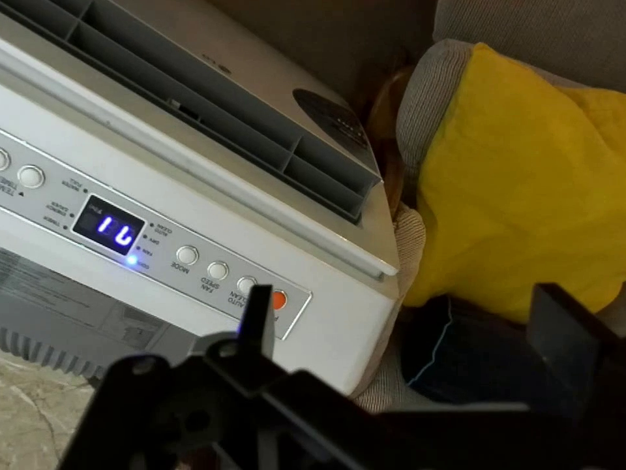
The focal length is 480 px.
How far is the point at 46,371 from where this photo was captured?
707 mm

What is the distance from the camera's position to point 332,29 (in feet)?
3.436

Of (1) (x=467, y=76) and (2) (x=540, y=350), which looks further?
(1) (x=467, y=76)

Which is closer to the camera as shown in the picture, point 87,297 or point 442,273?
point 87,297

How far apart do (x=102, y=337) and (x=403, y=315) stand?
535mm

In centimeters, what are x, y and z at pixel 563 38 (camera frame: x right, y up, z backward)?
(38.0, 29.8, -72.8)

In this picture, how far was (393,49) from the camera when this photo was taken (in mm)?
1075

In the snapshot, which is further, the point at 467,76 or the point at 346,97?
the point at 346,97

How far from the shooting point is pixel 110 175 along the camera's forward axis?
327 mm

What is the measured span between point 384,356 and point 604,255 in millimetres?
370

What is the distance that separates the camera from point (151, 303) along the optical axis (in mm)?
359

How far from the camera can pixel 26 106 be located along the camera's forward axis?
11.98 inches

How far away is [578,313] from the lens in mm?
135

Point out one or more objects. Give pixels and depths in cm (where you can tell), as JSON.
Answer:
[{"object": "orange button", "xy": [281, 299]}, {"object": "display", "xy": [109, 224], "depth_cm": 33.6}, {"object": "control panel", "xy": [162, 237], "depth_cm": 34.6}, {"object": "yellow pillow", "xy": [552, 182], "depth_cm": 61.6}, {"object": "dark blue cushion", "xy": [468, 358], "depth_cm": 72.2}]

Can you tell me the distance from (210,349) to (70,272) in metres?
0.271

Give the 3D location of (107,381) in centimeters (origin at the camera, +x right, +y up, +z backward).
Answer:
(-4.3, -3.1, -10.0)

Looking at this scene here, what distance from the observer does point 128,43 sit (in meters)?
0.383

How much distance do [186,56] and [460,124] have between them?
0.380m
